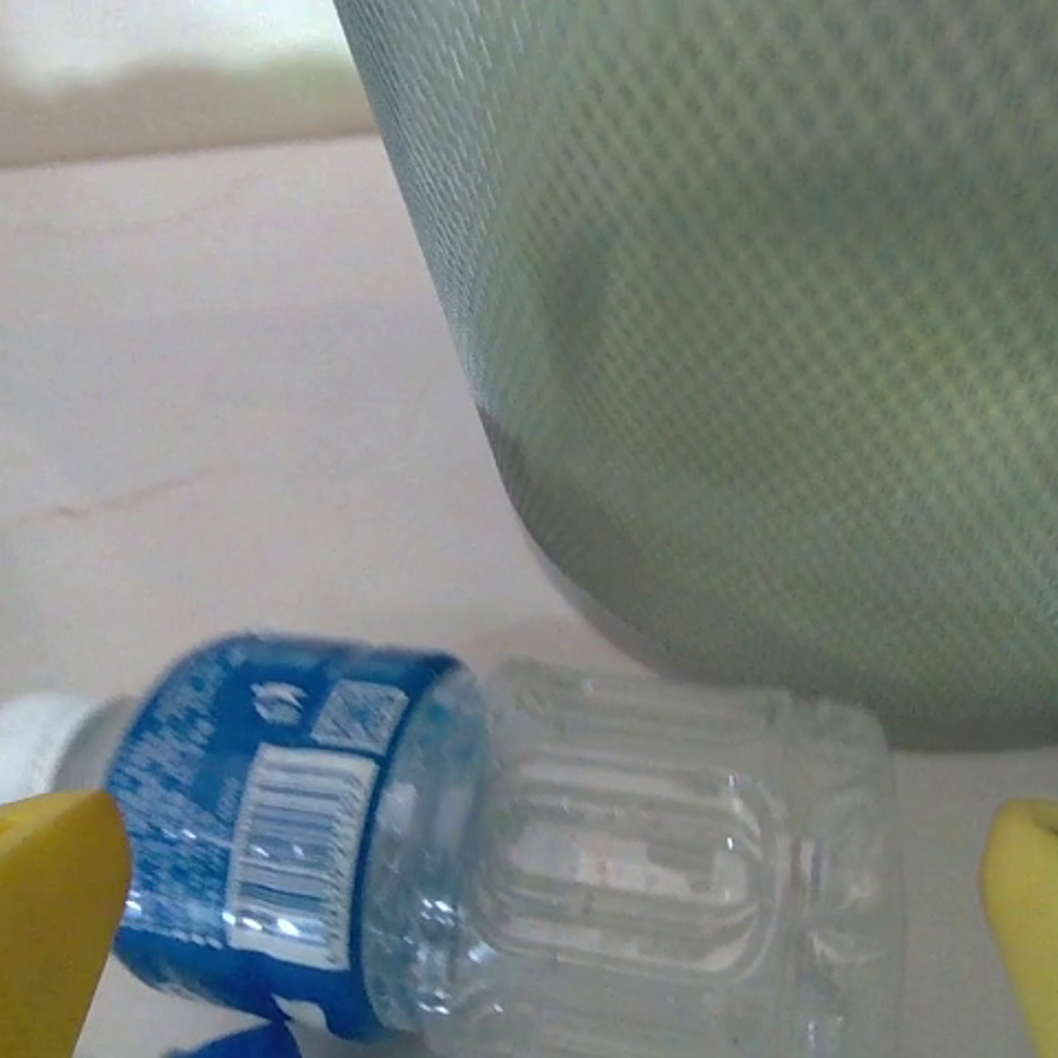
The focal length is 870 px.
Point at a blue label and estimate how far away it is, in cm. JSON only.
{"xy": [247, 772], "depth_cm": 12.8}
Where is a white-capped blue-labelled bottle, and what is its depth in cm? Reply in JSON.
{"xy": [532, 860], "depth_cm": 12.3}
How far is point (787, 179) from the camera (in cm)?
10.0
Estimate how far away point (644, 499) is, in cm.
16.0
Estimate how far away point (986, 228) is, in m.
0.096
